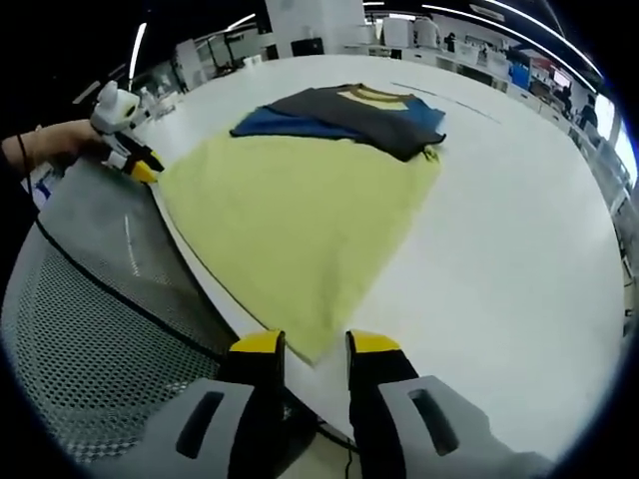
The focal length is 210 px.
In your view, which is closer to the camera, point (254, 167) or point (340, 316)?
point (340, 316)

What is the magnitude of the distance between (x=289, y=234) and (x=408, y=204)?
106mm

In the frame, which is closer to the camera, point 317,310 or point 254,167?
point 317,310

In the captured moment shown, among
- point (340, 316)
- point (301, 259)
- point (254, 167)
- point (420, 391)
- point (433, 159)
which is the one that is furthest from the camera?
point (254, 167)

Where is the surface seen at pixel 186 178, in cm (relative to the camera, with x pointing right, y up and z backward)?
(-18.9, 9.1, -25.8)

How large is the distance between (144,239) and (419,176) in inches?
13.49

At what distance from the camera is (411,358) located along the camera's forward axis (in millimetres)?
104

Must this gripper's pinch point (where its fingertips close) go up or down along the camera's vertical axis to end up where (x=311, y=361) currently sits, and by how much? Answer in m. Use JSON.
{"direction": "down", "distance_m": 0.018}

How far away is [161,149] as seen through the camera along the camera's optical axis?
392 mm

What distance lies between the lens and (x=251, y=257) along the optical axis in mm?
163

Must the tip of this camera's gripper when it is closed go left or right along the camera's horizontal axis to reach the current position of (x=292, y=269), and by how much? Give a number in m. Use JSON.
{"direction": "left", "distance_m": 0.028}

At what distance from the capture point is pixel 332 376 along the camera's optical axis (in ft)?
0.348

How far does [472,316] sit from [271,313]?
0.459ft

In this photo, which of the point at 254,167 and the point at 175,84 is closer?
the point at 254,167

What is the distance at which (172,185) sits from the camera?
0.846ft

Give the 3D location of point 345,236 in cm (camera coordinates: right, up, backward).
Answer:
(2.3, 0.3, -16.1)

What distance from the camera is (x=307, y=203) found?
187 millimetres

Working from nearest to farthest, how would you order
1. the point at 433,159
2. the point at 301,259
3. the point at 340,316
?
the point at 340,316 < the point at 301,259 < the point at 433,159

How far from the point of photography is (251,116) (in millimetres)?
331

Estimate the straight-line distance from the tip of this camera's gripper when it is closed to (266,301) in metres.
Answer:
0.049

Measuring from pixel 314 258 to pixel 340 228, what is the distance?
3.4 centimetres

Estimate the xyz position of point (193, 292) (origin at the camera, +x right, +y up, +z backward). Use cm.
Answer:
(-10.8, -4.7, -16.1)

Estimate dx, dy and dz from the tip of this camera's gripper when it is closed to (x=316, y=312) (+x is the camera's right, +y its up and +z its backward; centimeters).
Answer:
(-1.1, 0.9, -0.3)

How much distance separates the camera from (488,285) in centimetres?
11.7

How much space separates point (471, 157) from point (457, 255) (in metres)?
0.165

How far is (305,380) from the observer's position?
0.107 meters

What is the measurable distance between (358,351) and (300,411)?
0.202 feet
